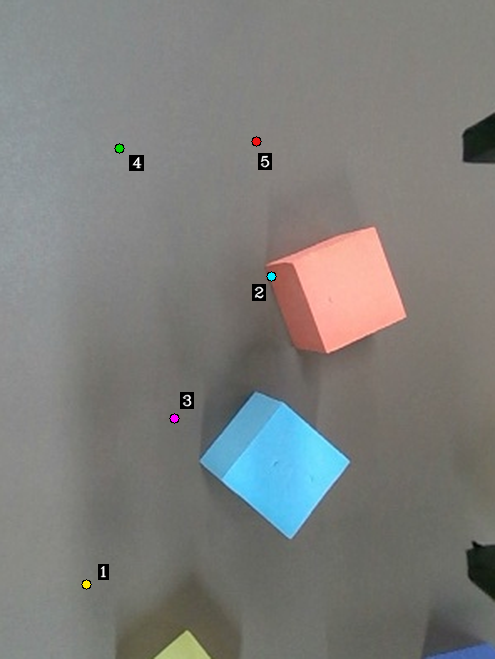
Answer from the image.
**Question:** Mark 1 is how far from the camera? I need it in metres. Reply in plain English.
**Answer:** Around 0.421m.

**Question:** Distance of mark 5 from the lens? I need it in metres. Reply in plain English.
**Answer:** It's 0.445m away.

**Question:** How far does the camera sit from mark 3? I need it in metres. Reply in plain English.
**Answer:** 0.435m or so.

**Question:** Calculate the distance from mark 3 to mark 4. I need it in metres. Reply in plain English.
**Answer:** Approximately 0.182m.

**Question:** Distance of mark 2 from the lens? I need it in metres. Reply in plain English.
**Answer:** Its depth is about 0.444m.

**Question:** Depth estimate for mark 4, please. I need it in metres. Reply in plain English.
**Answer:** Depth: 0.418m.

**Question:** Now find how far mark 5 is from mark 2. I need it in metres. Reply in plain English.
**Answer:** Close to 0.095m.

